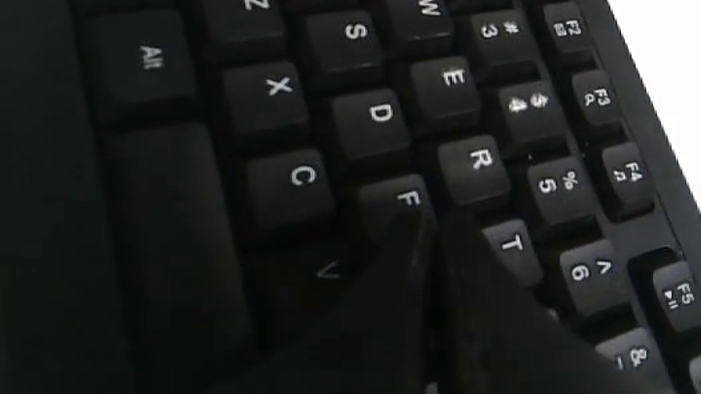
Camera distance of the keyboard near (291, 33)? Roughly is fine. Answer in a sentence.
The camera is 14 centimetres from the keyboard.

Estimate how far the keyboard sits to the left or right of the gripper tips. Roughly is fine. Tell me briefly.
About 3 centimetres to the left, I think.

wrist camera vertical offset from the tool axis to the keyboard
Roughly is fine. Tell me briefly.
About 4 centimetres up.

